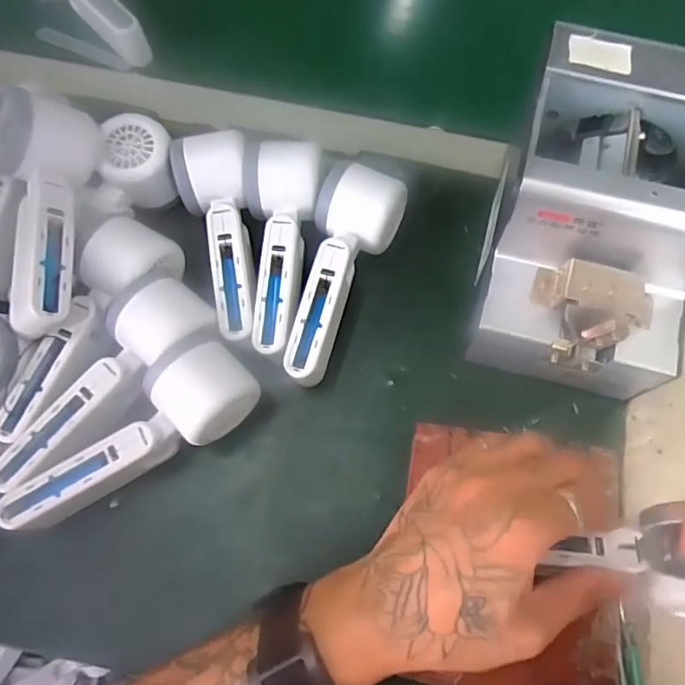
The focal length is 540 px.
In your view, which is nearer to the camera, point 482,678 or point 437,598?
point 437,598

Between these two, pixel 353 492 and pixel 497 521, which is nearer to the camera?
pixel 497 521

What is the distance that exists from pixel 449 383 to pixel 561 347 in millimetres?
97

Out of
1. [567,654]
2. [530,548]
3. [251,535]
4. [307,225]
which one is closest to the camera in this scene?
[530,548]

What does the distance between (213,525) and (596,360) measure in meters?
0.276

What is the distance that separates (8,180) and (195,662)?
34.2cm

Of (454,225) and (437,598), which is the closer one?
(437,598)

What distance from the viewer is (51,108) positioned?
0.389 meters

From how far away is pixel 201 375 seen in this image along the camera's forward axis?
35.6 cm

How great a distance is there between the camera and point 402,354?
1.315ft

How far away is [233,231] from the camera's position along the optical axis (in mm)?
396

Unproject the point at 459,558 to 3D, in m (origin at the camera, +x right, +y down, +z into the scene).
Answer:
(0.054, 0.100, 0.247)

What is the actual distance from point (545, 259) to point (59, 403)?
322 millimetres

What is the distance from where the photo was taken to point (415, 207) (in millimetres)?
436

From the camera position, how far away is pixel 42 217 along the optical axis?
14.48 inches

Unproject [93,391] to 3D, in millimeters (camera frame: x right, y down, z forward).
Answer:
(-157, 31, 362)

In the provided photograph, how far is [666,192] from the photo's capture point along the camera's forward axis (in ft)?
0.877

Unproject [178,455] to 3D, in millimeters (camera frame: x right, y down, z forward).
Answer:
(-112, 78, 389)

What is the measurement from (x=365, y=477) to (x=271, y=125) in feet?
1.032

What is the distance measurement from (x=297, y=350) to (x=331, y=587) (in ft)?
0.504

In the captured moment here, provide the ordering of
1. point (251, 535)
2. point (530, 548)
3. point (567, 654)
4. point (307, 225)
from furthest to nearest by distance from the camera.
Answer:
point (307, 225) → point (251, 535) → point (567, 654) → point (530, 548)

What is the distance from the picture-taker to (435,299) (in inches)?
16.33

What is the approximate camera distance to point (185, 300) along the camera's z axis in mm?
404
